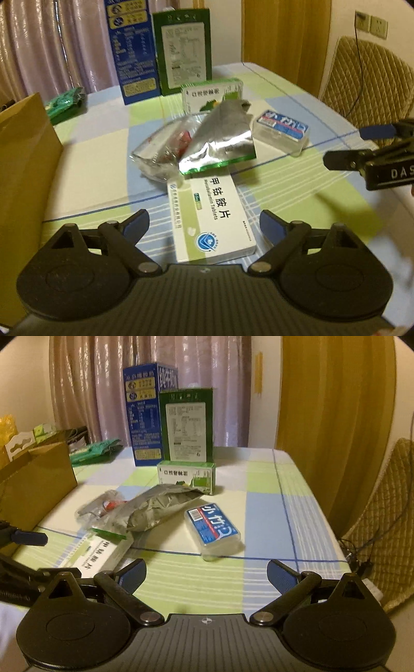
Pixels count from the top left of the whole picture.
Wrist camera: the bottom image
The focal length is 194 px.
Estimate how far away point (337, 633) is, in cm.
4.1
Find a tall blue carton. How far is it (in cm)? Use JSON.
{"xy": [145, 418], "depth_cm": 40.0}
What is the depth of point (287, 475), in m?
0.43
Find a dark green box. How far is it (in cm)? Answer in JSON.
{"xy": [187, 426], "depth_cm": 39.8}
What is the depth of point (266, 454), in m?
0.53
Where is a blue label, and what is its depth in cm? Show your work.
Location: (212, 529)
Endpoints: (196, 530), (225, 515)
Span in pixels = √((225 - 196)² + (530 - 515)²) = 33 px
Physical span ≈ 4.5 cm
Depth = focal length · physical span / span in pixels = 194 · 4.5 / 33 = 26.5 cm
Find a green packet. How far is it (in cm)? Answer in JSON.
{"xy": [95, 450], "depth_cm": 50.0}
